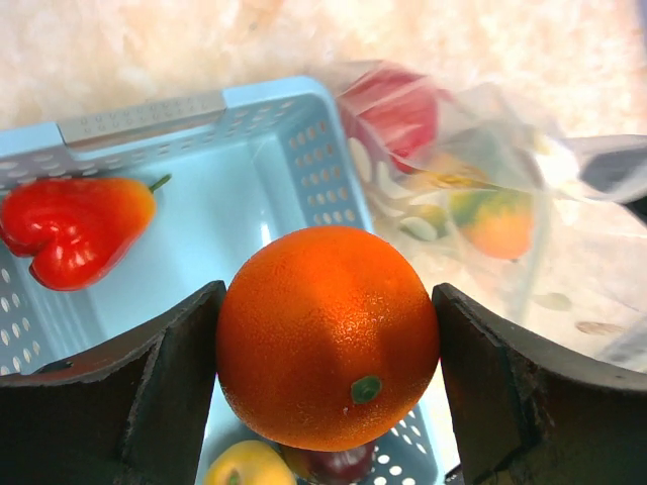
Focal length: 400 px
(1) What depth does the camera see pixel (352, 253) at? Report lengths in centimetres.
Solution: 11.8 cm.
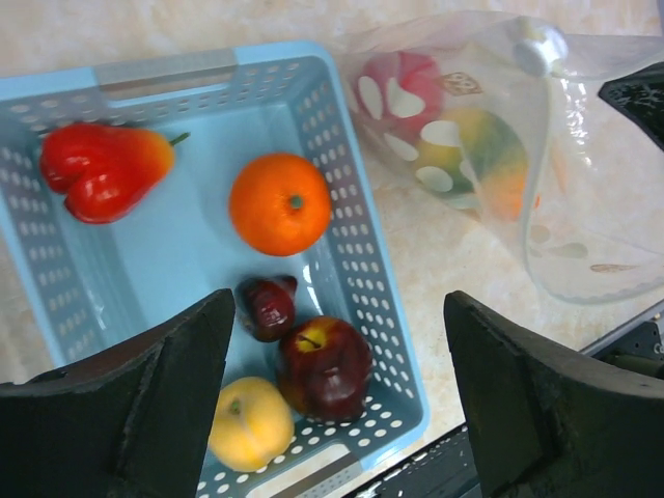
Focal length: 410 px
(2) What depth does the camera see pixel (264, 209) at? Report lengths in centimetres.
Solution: 28.0 cm.
